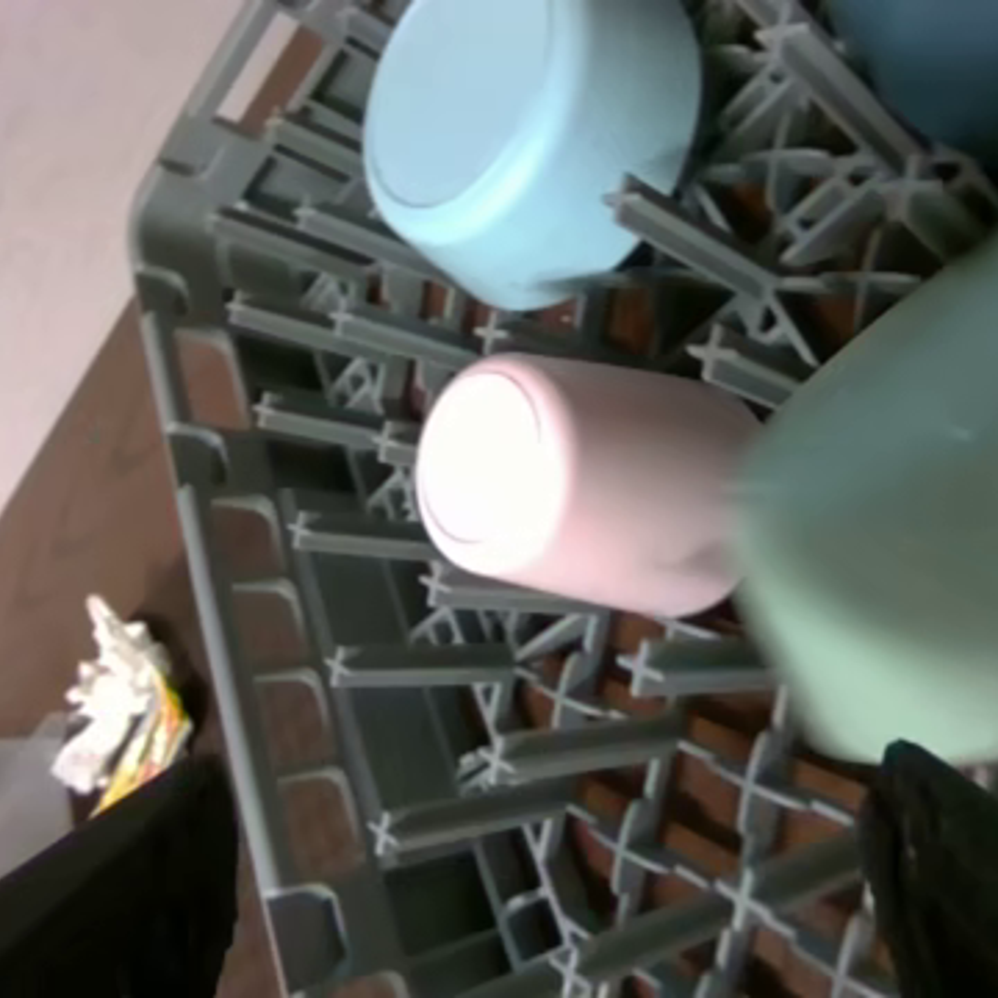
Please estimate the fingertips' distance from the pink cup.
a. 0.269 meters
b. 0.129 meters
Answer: b. 0.129 meters
